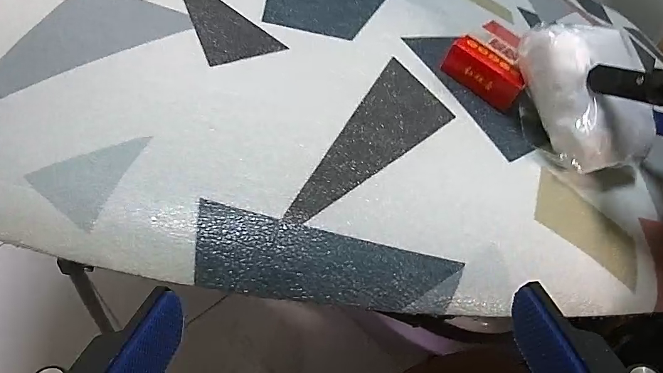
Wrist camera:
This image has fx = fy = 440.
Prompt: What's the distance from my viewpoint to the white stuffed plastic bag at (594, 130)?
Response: 23.9 cm

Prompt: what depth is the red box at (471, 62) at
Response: 28.8 cm

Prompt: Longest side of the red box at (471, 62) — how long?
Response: 5.7 cm

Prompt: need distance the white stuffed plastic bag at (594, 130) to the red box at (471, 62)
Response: 9.6 cm

